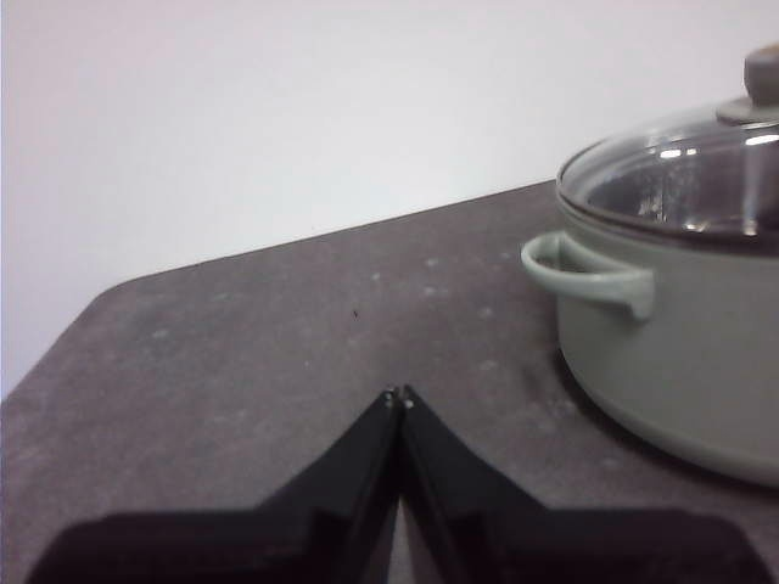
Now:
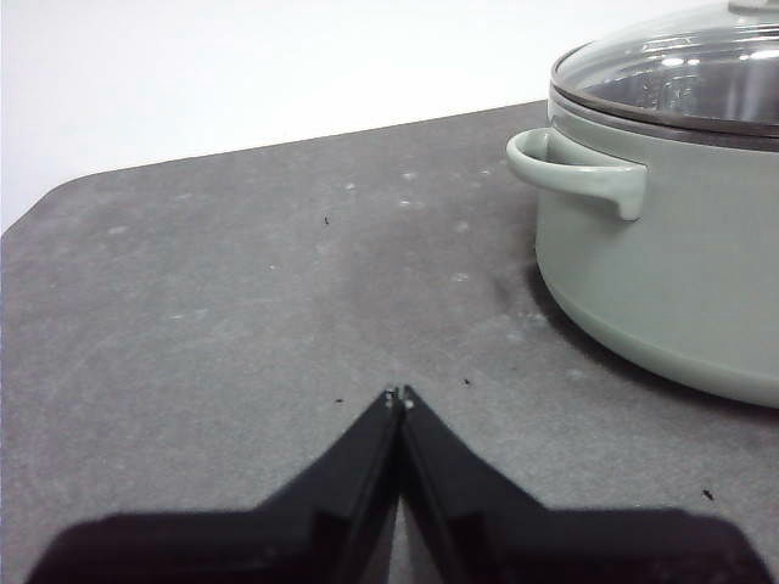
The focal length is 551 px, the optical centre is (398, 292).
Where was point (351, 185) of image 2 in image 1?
[377, 275]
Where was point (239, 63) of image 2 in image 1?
[268, 169]
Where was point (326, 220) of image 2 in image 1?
[356, 313]
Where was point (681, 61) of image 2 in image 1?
[680, 152]
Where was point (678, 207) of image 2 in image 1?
[687, 308]
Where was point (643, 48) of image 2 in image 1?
[643, 144]
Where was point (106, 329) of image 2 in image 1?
[153, 435]
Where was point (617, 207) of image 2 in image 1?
[629, 309]
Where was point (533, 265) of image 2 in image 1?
[559, 352]
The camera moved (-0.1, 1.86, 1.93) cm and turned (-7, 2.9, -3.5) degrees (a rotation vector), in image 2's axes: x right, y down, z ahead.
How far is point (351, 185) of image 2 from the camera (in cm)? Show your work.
In image 1: (377, 275)
Lens distortion: small
With the camera's turn undone = (377, 275) rotated by (7, -2.9, 3.5) degrees = (352, 205)
Disparity in y = 205 − 185 = 20 px
Pixels from centre = 205 − 292 = -87 px
Depth = (focal length × move down − pixels from centre × move ahead) / disparity = (551 × 1.86 − (-87) × 1.93) / 20 = (1024.86 − (-167.91)) / 20 = 1192.77 / 20 = 59.6 cm
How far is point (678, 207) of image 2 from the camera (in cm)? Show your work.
In image 1: (687, 308)
Lens distortion: small
With the camera's turn undone = (687, 308) rotated by (7, -2.9, 3.5) degrees = (653, 257)
Disparity in y = 257 − 207 = 50 px
Pixels from centre = 257 − 292 = -35 px
Depth = (focal length × move down − pixels from centre × move ahead) / disparity = (551 × 1.86 − (-35) × 1.93) / 50 = (1024.86 − (-67.55)) / 50 = 1092.41 / 50 = 21.8 cm
